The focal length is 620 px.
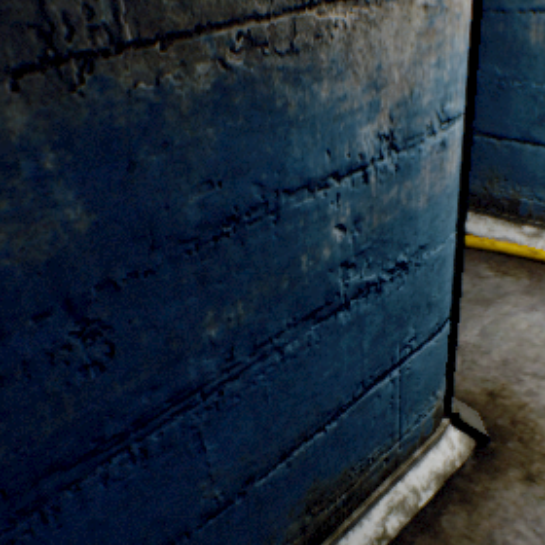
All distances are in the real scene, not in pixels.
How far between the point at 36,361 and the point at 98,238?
0.70 feet

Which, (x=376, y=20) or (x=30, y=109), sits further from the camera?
(x=376, y=20)

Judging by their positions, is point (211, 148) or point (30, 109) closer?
point (30, 109)

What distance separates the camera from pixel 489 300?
10.6ft

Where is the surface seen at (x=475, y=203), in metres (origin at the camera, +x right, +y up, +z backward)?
(1.28, 0.41, -3.90)

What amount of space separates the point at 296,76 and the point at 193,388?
2.08 ft

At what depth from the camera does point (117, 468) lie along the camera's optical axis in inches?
45.6

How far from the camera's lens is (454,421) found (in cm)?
224

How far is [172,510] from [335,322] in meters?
0.59

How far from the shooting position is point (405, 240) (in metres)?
1.67

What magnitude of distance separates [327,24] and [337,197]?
0.35m

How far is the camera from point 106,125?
38.4 inches

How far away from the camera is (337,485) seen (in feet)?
5.82

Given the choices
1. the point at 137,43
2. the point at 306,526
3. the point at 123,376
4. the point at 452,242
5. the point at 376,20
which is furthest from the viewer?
the point at 452,242

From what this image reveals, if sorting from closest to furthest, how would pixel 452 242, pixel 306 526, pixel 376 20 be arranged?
pixel 376 20 → pixel 306 526 → pixel 452 242

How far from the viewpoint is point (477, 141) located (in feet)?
12.3

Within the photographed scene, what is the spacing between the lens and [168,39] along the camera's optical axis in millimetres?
1016

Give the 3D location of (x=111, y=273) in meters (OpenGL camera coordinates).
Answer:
(-0.26, -0.01, -1.04)

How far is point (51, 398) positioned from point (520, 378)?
7.21 feet

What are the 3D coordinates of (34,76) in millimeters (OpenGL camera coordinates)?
(-313, 252, -886)

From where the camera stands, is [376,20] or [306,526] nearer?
[376,20]

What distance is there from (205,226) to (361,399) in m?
0.82

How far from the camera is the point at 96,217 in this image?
39.4 inches
